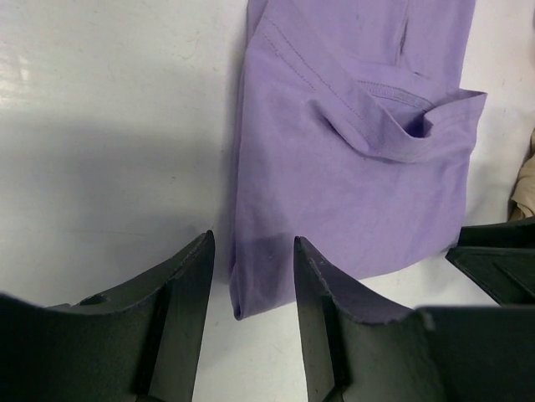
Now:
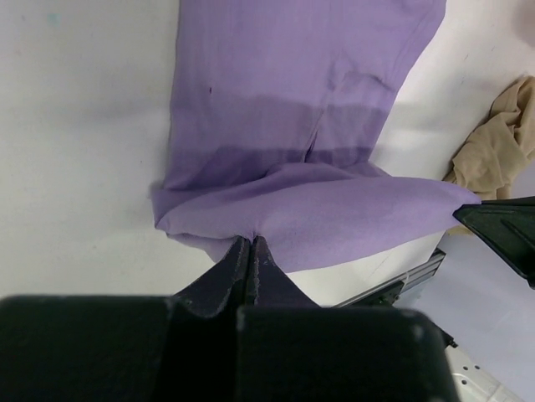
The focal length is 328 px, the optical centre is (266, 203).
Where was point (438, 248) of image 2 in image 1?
hidden
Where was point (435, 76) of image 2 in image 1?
hidden
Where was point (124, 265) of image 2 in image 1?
hidden
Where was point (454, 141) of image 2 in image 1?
[508, 176]
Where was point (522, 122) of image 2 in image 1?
out of view
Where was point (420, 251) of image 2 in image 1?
hidden
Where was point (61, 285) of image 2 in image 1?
hidden
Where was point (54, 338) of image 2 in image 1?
on the gripper
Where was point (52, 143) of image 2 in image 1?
[119, 110]
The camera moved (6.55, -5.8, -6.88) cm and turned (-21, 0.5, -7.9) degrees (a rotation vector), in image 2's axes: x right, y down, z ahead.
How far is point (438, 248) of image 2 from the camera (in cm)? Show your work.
Match in image 1: hidden, so can't triangulate
Depth ≈ 81.9 cm
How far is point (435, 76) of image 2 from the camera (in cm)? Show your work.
Match in image 1: hidden, so can't triangulate
Depth ≈ 36.8 cm
